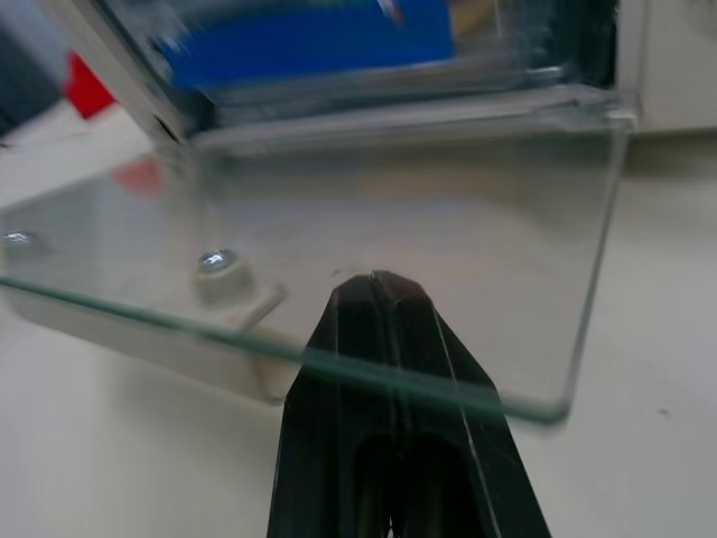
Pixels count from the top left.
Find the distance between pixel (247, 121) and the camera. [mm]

271 mm

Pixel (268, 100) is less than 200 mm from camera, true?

nope

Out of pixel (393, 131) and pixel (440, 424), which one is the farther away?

pixel (393, 131)

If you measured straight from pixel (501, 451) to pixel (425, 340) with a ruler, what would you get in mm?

19 mm

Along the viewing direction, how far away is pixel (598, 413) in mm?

118 mm

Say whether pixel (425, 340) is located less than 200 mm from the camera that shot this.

yep

